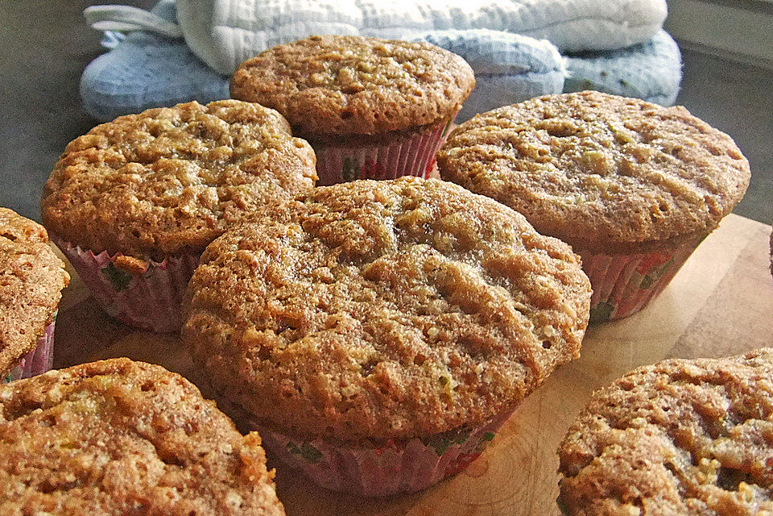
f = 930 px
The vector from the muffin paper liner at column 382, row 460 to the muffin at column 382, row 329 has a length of 2.7 centimeters.
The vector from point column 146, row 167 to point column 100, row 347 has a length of 4.7 centimeters.
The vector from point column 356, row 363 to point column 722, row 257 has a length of 14.1 centimeters.
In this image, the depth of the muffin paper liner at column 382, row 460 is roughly 18.8 centimeters.
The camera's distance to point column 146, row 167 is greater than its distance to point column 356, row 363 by 5.0 centimeters.
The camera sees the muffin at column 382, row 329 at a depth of 18.4 centimeters.
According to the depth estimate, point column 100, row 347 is 23.5 centimeters from the camera.
